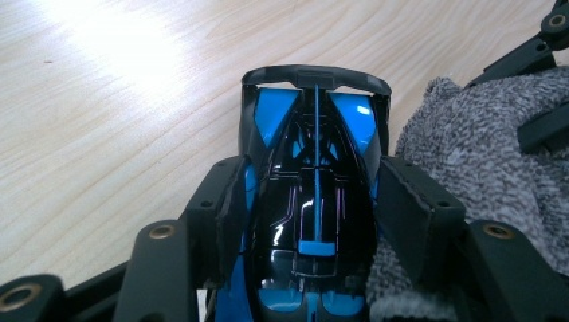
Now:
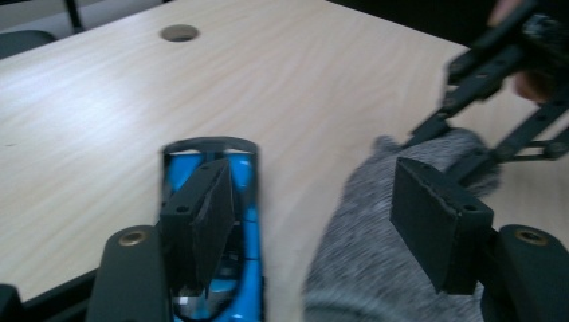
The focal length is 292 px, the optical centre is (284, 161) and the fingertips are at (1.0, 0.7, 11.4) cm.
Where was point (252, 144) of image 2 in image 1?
[378, 80]
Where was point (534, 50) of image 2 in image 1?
out of view
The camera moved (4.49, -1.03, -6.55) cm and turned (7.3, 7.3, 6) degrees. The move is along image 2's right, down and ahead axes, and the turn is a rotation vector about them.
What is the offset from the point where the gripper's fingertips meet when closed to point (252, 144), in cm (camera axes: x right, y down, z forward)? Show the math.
Same point in image 1: (378, 80)
Lens distortion: small
With the camera's turn undone = (378, 80) rotated by (-7.3, -7.3, -6) degrees = (330, 114)
Shift in x = 330 − 252 = 78 px
Pixels from centre = 330 − 284 = 46 px
Depth = (focal length × move right − pixels from centre × move ahead) ÷ shift = (292 × 4.49 − 46 × (-6.55)) ÷ 78 = (1311.08 − (-301.3)) ÷ 78 = 1612.38 ÷ 78 = 20.7 cm
Right of the camera = (x − centre x) × depth ÷ focal length = (252 − 284) × 20.7 ÷ 292 = -2.3 cm
Down from the camera = (y − centre y) × depth ÷ focal length = (144 − 161) × 20.7 ÷ 292 = -1.2 cm
Offset = (right, down, depth) − fingertips = (-2.3, -1.2, 20.7) − (1.0, 0.7, 11.4) = (-3.3, -1.9, 9.3) cm
Between the fingers? no
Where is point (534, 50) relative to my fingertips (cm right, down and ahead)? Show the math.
Same point in image 1: out of view, so can't triangulate
Depth by eye ≈ 16.7 cm
Right of the camera = (x − centre x) × depth ÷ focal length = (534 − 284) × 16.7 ÷ 292 = 14.3 cm
Down from the camera = (y − centre y) × depth ÷ focal length = (50 − 161) × 16.7 ÷ 292 = -6.3 cm
Offset = (right, down, depth) − fingertips = (14.3, -6.3, 16.7) − (1.0, 0.7, 11.4) = (13.3, -7.0, 5.3) cm
Between the fingers? no
